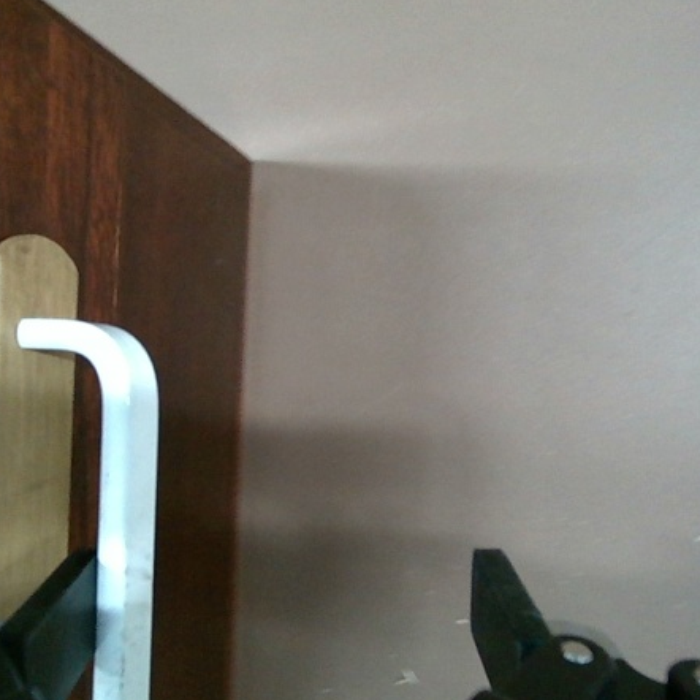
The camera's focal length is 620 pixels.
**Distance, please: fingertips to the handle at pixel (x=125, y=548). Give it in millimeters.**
About 47 mm from the handle at pixel (x=125, y=548).

